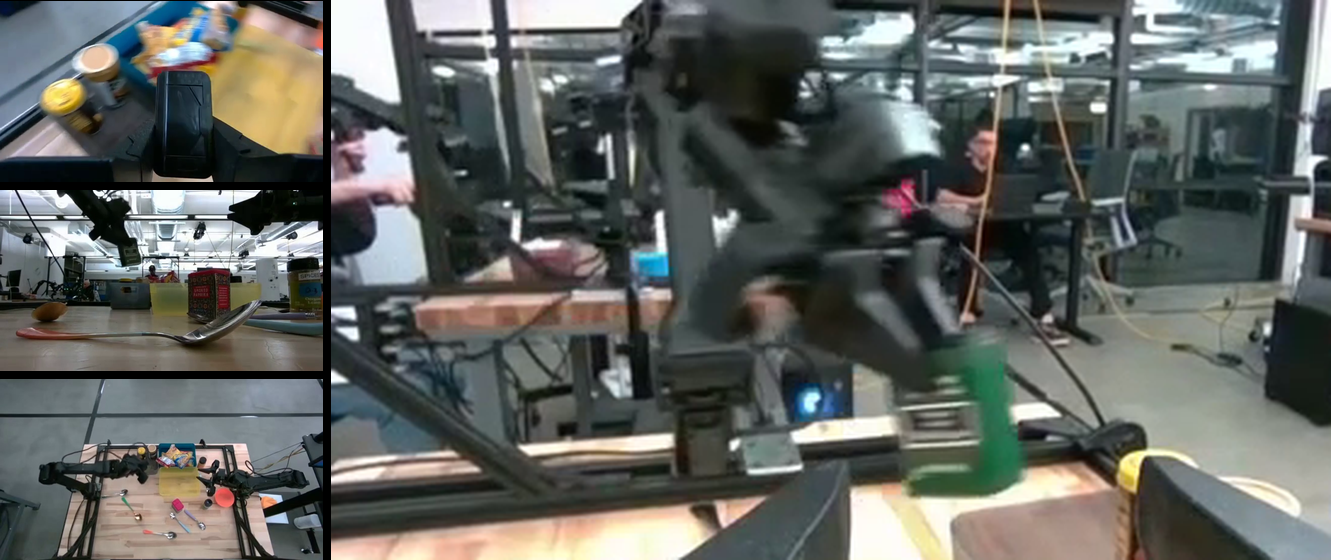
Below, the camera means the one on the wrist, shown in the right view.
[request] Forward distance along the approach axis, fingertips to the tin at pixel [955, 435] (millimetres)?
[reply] 255
